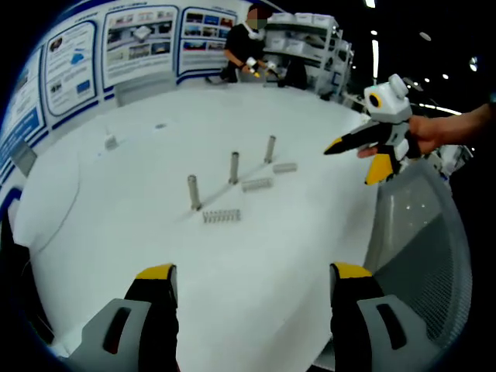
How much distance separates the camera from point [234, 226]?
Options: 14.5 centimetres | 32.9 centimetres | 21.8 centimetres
21.8 centimetres
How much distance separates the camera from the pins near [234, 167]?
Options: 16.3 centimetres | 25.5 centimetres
25.5 centimetres
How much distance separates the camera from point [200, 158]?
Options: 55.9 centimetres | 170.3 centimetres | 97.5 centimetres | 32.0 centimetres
32.0 centimetres
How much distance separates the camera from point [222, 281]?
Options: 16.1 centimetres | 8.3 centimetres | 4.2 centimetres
16.1 centimetres
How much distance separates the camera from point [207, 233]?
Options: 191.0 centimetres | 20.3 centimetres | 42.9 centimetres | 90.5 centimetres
20.3 centimetres
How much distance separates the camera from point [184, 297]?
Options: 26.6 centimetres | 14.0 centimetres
14.0 centimetres
